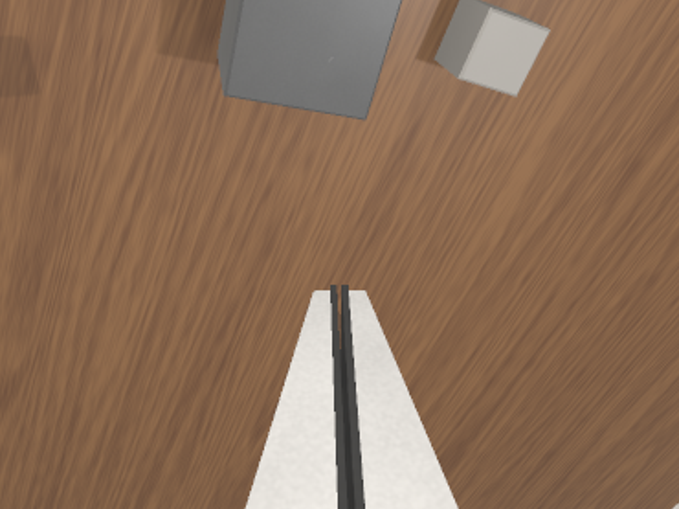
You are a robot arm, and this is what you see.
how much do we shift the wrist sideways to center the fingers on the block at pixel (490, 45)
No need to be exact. right 6 centimeters
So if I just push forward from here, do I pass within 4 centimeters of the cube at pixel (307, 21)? yes
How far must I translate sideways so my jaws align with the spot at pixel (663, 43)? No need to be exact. right 15 centimeters
